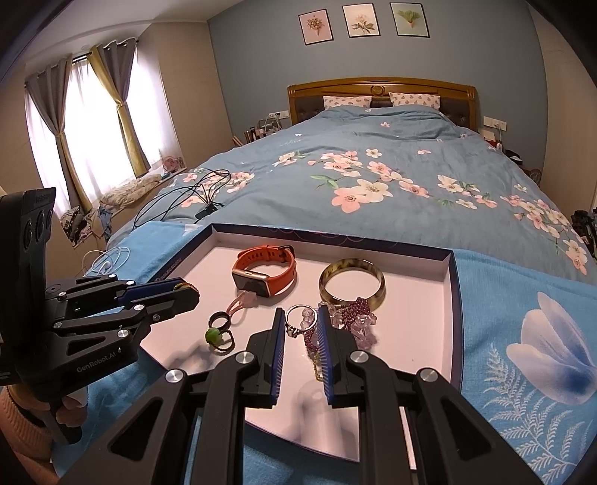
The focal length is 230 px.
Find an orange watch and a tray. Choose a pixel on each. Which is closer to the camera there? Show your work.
Orange watch: pixel (266, 285), depth ~ 20.6 cm
Tray: pixel (417, 330), depth ~ 16.2 cm
Depths: 16.2 < 20.6
Closer: tray
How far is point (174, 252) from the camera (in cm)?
30.3
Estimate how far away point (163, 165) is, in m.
2.10
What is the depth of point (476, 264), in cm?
19.0
